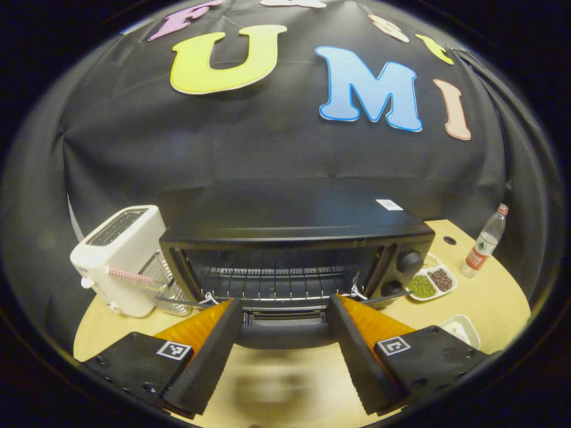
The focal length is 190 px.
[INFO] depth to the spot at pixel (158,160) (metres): 0.436
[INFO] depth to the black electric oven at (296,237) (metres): 0.193
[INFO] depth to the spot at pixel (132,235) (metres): 0.257
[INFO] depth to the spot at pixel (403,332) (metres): 0.071
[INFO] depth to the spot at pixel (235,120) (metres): 0.417
